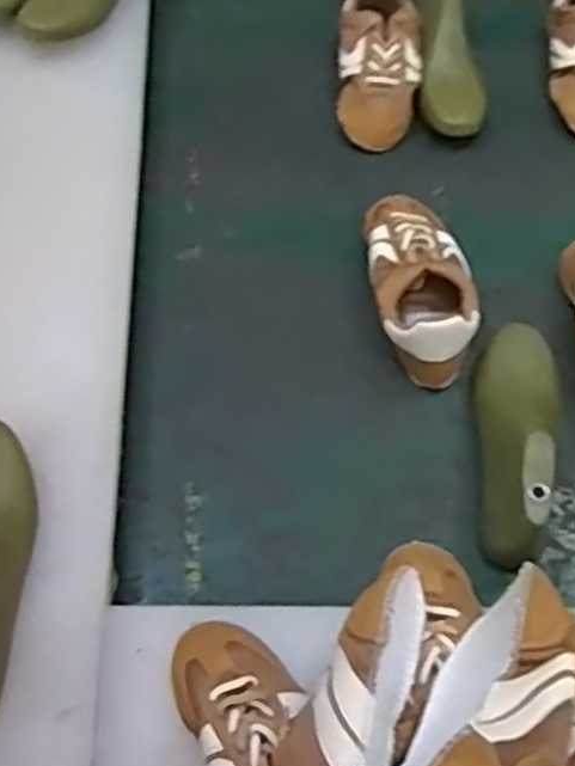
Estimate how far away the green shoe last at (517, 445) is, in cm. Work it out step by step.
Edge pixels: (517, 322), (517, 567)
Real size across the line of sight ~ 21.1 cm
Apparent size = 567 - 322 = 245 px
Focal length ~ 850 px
Depth = focal length * real size / apparent size = 850 * 21.1 / 245 = 73.2 cm
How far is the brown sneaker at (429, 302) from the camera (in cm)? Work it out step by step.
Edge pixels: (397, 193), (450, 385)
Real size across the line of sight ~ 19.4 cm
Apparent size = sqrt((450 - 397)**2 + (385 - 193)**2) = 199 px
Depth = focal length * real size / apparent size = 850 * 19.4 / 199 = 82.9 cm
